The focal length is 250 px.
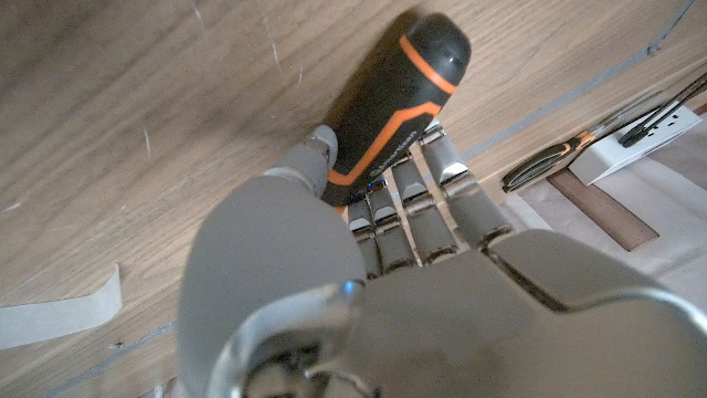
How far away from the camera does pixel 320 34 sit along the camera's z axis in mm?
83

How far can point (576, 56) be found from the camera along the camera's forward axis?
5.59 inches

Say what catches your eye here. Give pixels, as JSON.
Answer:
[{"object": "tape strip", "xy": [55, 315]}]

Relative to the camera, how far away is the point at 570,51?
0.450 feet

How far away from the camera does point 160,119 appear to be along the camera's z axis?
0.277ft
